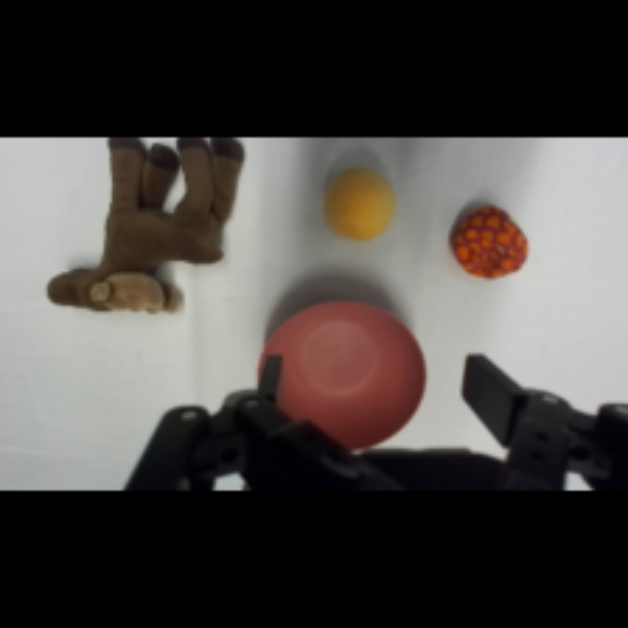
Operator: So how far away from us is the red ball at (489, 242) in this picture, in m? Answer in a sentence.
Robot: In camera coordinates, the red ball at (489, 242) has a depth of 0.322m.
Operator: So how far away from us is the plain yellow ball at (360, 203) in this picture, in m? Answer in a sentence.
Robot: In camera coordinates, the plain yellow ball at (360, 203) has a depth of 0.303m.
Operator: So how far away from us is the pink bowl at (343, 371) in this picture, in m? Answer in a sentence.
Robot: In camera coordinates, the pink bowl at (343, 371) has a depth of 0.413m.
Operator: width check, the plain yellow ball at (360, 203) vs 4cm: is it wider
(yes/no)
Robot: yes
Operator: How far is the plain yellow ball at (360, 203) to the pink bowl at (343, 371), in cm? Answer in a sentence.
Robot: The plain yellow ball at (360, 203) and the pink bowl at (343, 371) are 20.1cm apart.
